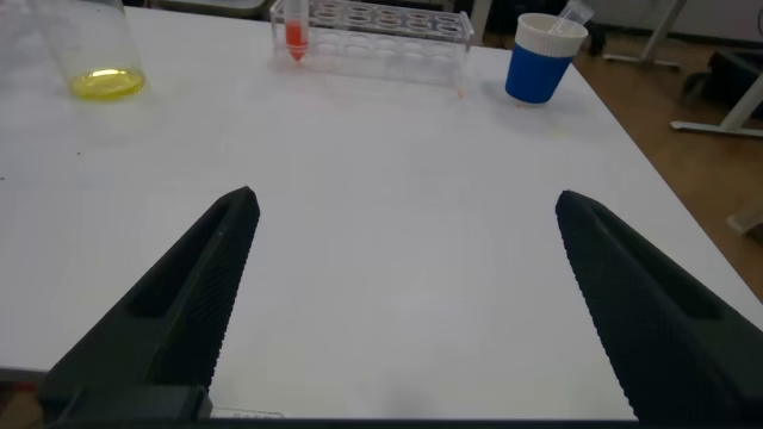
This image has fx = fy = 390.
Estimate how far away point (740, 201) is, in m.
1.632
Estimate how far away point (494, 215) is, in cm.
33.9
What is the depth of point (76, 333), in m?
0.228
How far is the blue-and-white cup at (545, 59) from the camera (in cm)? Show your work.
Real size ~ 6.3 cm
Opposite edges: (513, 53), (568, 64)
Size in the image = sqrt((568 - 513)**2 + (64 - 53)**2) = 56 px
Distance = focal length * real size / size in the image = 390 * 6.3 / 56 = 43.9 cm
